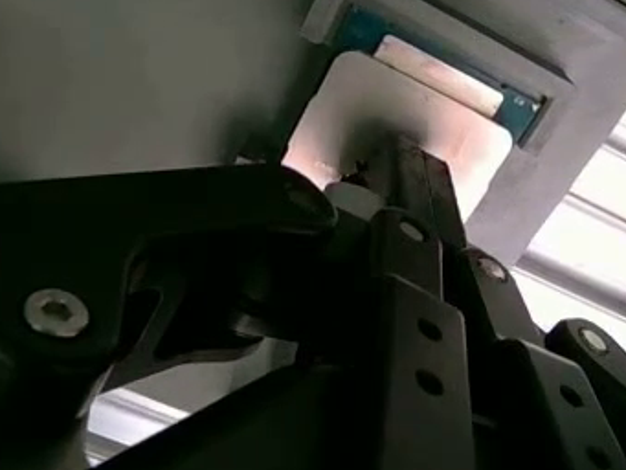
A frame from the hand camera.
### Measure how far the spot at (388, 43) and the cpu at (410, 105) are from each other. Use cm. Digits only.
1.4

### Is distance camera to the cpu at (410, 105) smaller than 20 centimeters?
Yes

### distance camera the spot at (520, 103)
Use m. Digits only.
0.151

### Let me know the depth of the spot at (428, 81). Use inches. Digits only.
5.9

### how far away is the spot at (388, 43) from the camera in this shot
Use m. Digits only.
0.146

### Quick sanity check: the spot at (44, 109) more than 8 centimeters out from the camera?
Yes

